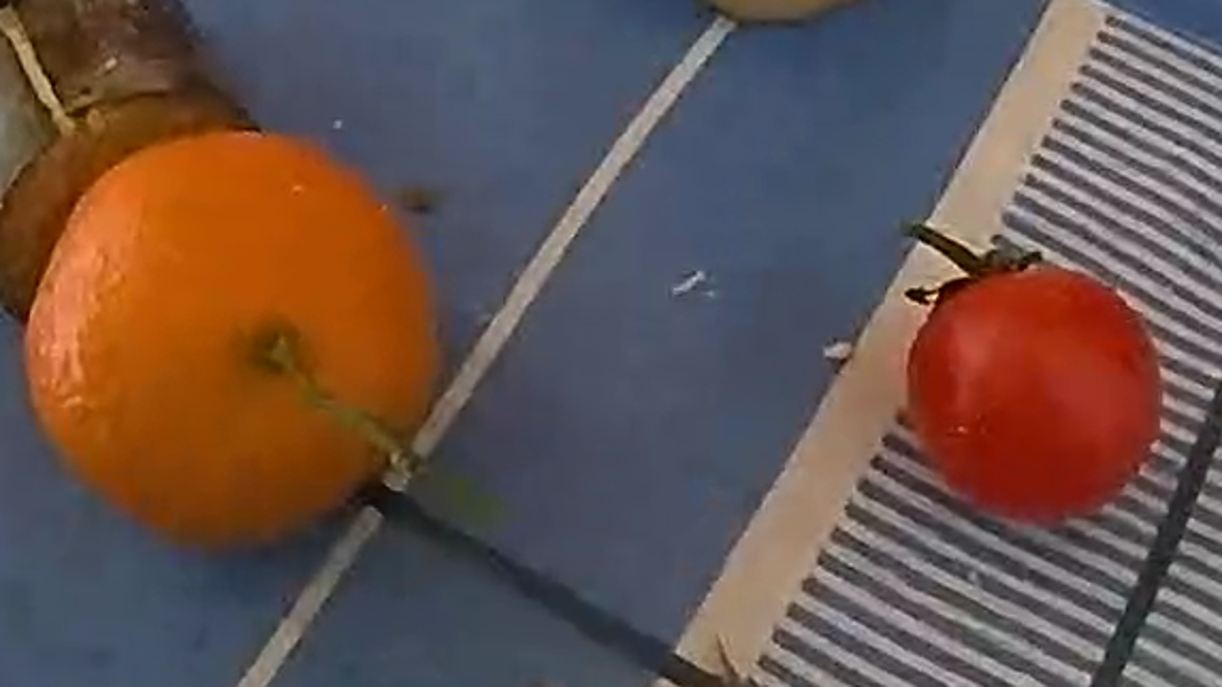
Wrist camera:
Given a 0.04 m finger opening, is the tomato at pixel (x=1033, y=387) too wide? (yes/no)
no
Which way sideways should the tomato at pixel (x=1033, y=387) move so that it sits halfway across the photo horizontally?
left
